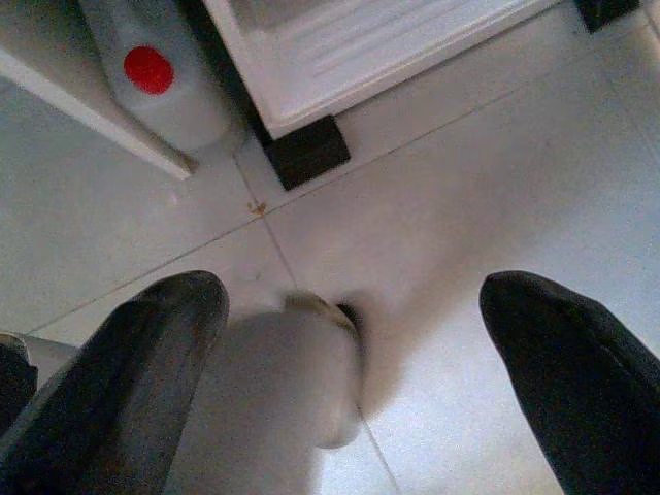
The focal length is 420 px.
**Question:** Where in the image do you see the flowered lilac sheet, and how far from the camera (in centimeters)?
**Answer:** No flowered lilac sheet in view, so I can't say.

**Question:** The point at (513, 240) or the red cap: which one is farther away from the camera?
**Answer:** the point at (513, 240)

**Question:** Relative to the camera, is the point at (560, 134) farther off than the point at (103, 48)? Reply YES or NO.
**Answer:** YES

